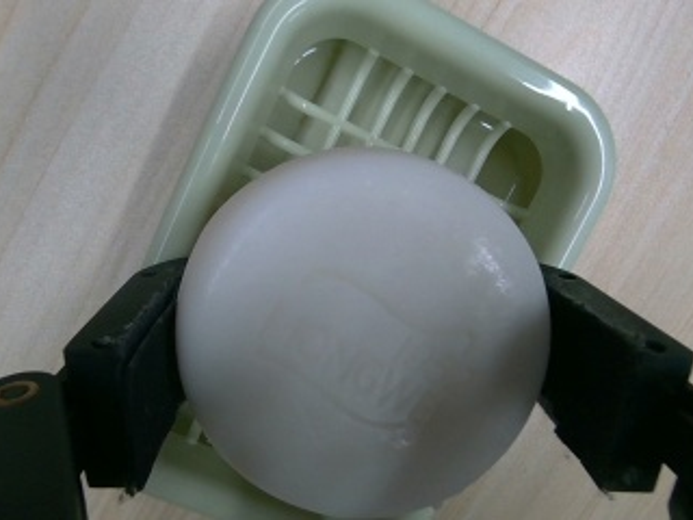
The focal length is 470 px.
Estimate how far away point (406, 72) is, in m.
0.115
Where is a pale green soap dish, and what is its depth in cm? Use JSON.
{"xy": [362, 72], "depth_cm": 11.7}
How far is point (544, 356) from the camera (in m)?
0.079
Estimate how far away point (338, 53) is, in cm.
11.7
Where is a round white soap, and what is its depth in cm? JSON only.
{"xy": [362, 321], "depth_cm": 7.3}
